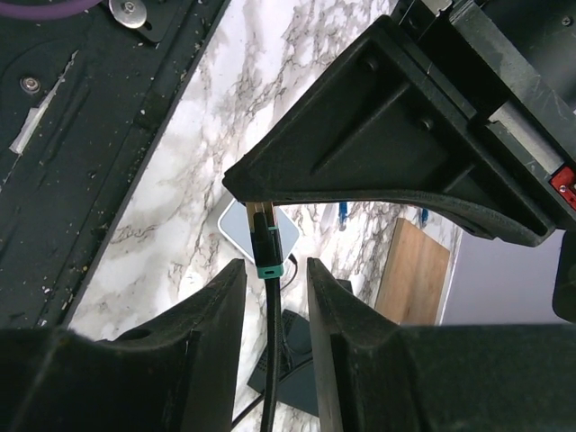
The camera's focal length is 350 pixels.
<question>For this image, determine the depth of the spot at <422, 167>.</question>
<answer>5.5 inches</answer>
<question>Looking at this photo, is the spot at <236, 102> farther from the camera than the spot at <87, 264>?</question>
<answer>yes</answer>
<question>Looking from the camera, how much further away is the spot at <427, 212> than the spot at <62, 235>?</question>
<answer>15.2 inches</answer>
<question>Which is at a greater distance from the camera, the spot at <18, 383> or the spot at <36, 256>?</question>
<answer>the spot at <36, 256></answer>
